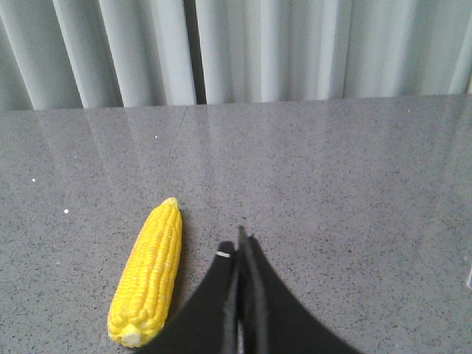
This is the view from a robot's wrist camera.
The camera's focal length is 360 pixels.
> What's the distance from the claw tips to the corn located at x=138, y=311? (Unit: inches)
8.0 inches
